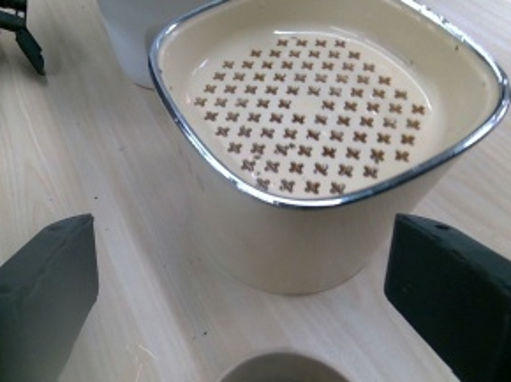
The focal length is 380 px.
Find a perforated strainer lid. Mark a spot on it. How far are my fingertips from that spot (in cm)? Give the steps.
Where the fingertips would meet: at (237, 233), depth ≈ 11.2 cm
Perforated strainer lid: at (318, 110), depth ≈ 19.7 cm
Forward = object depth - fingertip depth = 19.7 - 11.2 = 8.5 cm
Right of the fingertips ≈ 4.8 cm
Down from the fingertips ≈ -5.9 cm
Total distance = √(forward² + right² + down²) = √(8.5² + 4.8² + (-5.9)²) = 11.4 cm
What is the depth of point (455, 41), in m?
0.182
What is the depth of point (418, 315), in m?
0.086
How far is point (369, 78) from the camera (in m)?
0.207
